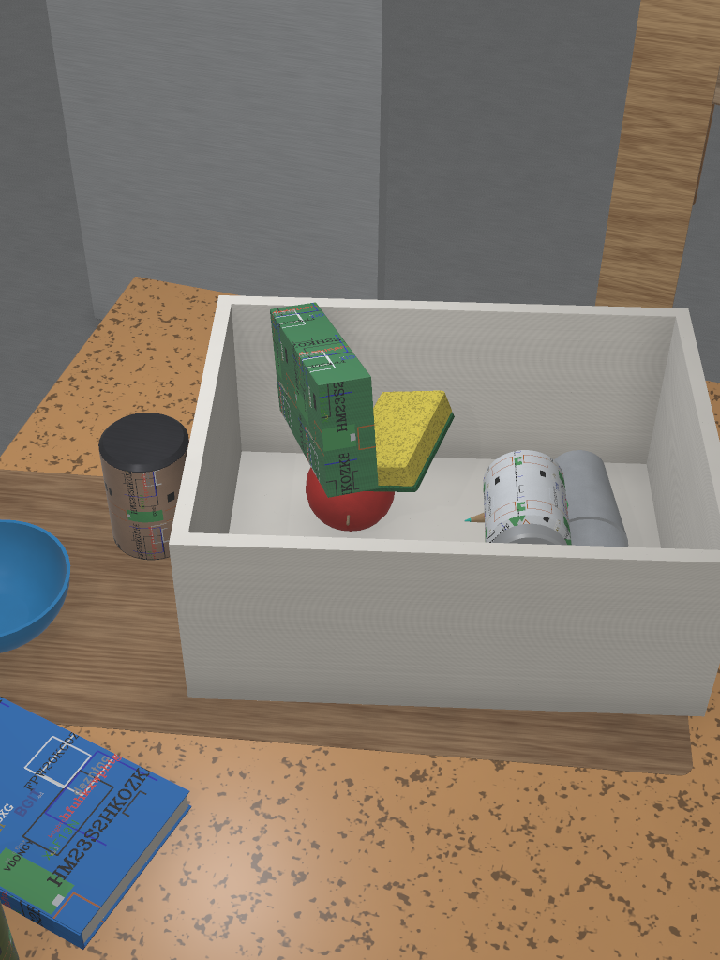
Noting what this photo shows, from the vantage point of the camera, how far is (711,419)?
3.439 feet

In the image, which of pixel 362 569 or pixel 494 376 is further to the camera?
pixel 494 376

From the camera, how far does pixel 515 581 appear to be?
95.7 centimetres

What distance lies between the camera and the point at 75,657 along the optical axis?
3.575ft

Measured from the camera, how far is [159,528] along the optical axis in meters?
1.140

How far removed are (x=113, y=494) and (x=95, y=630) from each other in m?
0.112

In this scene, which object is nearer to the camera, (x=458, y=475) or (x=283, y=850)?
(x=283, y=850)

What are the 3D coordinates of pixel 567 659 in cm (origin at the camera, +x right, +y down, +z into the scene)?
(15.4, 13.3, 101.1)

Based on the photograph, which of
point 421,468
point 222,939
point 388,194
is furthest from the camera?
point 388,194

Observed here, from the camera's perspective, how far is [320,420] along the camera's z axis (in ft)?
3.331

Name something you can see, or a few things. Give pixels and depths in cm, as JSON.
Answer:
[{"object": "box", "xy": [325, 398], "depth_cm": 100.5}, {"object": "can", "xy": [143, 480], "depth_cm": 110.2}]

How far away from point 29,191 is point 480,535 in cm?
204.0

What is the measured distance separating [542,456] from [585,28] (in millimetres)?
2784

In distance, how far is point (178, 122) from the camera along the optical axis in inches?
88.47

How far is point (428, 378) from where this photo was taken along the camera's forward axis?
1202 mm

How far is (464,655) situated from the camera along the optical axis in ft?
3.324

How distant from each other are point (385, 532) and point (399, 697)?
18.8 cm

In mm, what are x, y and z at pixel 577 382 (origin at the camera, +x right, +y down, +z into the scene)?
(192, -86, 1199)
